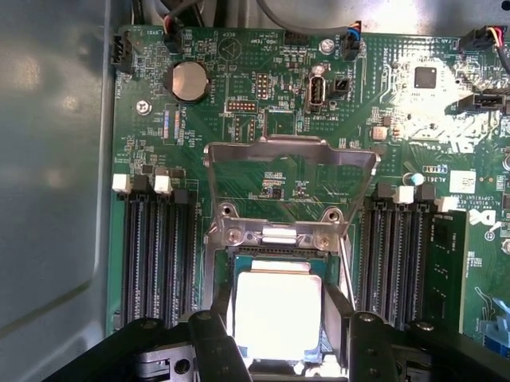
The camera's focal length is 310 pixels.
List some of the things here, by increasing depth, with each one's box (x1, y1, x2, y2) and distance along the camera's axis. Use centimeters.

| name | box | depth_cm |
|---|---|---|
| silver screw | [315, 235, 330, 251] | 15.9 |
| silver screw | [226, 228, 241, 245] | 16.0 |
| black RAM slot | [366, 209, 384, 311] | 16.1 |
| black square chip | [414, 67, 437, 89] | 16.1 |
| metal CPU socket bracket | [202, 135, 380, 309] | 16.2 |
| black RAM slot | [378, 210, 393, 317] | 16.2 |
| black RAM slot | [357, 208, 373, 310] | 16.2 |
| green motherboard | [107, 25, 510, 341] | 16.2 |
| silver screw | [320, 39, 335, 55] | 16.2 |
| silver screw | [501, 239, 510, 255] | 16.3 |
| black RAM slot | [159, 203, 176, 327] | 16.5 |
| black RAM slot | [179, 204, 195, 314] | 16.5 |
| black RAM slot | [145, 202, 159, 318] | 16.6 |
| silver screw | [135, 100, 152, 116] | 16.6 |
| black RAM slot | [120, 198, 138, 326] | 16.7 |

